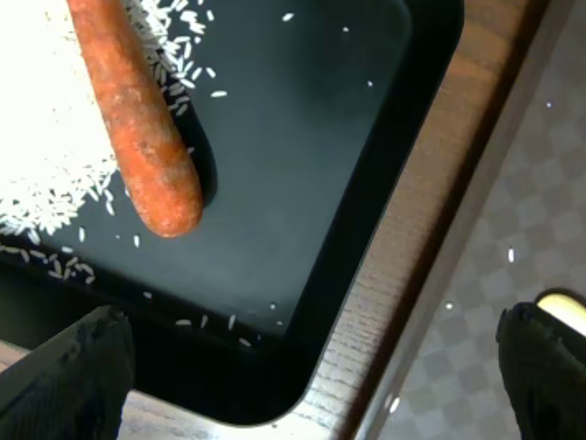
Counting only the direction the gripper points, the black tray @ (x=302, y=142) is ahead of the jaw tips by 13.2 cm.
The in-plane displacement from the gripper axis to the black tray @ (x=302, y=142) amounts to 0.4 cm left and 2.6 cm down.
